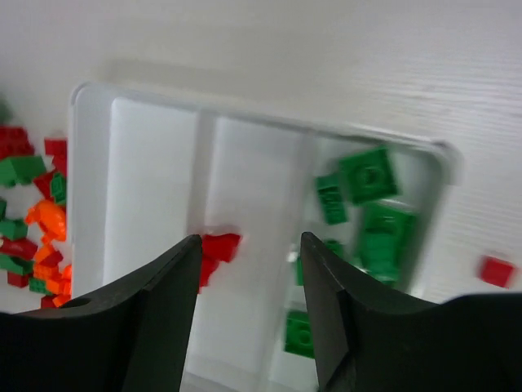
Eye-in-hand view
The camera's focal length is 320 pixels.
(1) Using pixel coordinates with the origin at the top-left corner, does the small green square brick at (x=17, y=265) have a smaller x value than the green lego at (x=367, y=171)? Return JSON.
Solution: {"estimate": "yes"}
(2) To place a caption next to the small green square brick at (x=17, y=265) inside the gap between the small green square brick at (x=17, y=265) and the gripper, should it sit to the left or right of the small green square brick at (x=17, y=265)? Return JSON.
Solution: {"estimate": "right"}
(3) Rotating the image by a full turn, which half holds the green lego at (x=367, y=171), right or left? Return JSON.
Solution: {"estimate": "right"}
(4) Suppose a laser rangefinder on the camera measures both. Which reflection returns later, the green lego at (x=367, y=171) or the small green square brick at (x=17, y=265)? Return JSON.
Solution: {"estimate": "the small green square brick"}
(5) In a camera frame with z pointing forward, is the z-offset from the green lego at (x=367, y=171) to the small green square brick at (x=17, y=265) negative or positive? Return JSON.
Solution: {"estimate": "positive"}
